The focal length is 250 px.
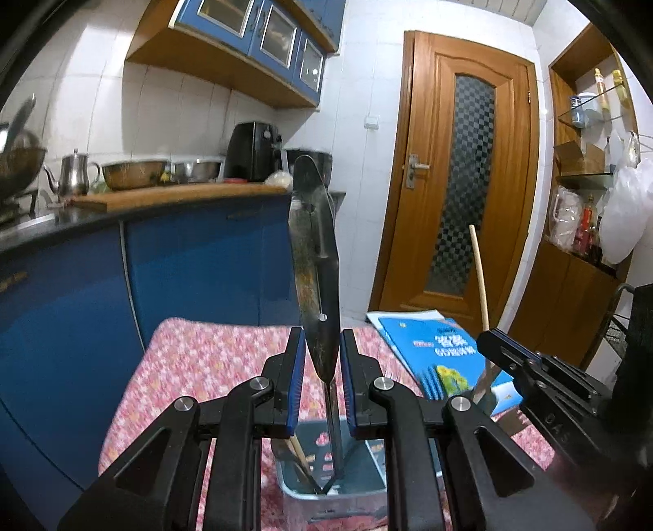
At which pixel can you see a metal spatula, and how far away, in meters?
(314, 261), 0.103 meters

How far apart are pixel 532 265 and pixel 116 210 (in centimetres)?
169.0

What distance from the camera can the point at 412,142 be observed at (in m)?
1.11

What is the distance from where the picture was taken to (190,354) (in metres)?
0.32

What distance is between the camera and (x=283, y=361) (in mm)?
93

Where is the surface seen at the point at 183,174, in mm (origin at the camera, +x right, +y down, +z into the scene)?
(-519, -358, 761)

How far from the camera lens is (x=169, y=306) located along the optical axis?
0.49 m

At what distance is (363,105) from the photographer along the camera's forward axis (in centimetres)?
123.3

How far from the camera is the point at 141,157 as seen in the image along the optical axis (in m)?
0.69

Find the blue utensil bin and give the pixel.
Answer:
(351, 496)

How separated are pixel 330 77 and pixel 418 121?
64.9 cm

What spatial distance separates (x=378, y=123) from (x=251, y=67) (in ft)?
2.60

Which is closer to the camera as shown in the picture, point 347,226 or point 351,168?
point 351,168

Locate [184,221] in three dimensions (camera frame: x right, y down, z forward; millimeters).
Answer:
(-308, -111, 478)

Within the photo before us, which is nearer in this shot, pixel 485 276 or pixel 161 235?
pixel 161 235

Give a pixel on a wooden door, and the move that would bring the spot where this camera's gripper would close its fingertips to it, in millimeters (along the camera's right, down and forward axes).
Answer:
(461, 204), offset (729, -402, 1045)

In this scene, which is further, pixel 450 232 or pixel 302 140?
pixel 302 140

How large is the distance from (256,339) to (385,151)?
1.28 metres

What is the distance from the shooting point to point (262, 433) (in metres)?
0.07

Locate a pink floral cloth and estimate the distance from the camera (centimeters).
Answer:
(204, 359), 31.8 centimeters

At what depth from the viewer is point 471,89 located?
934 millimetres
